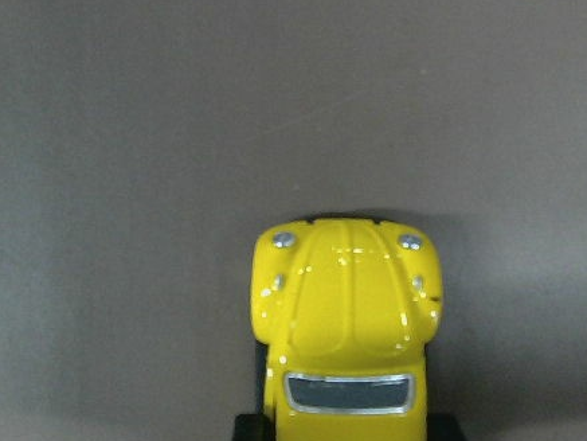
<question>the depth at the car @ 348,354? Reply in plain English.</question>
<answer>14 centimetres or so.</answer>
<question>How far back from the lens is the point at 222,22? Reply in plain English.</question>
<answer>Around 17 centimetres.</answer>
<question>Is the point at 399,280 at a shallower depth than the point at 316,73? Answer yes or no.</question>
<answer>yes</answer>
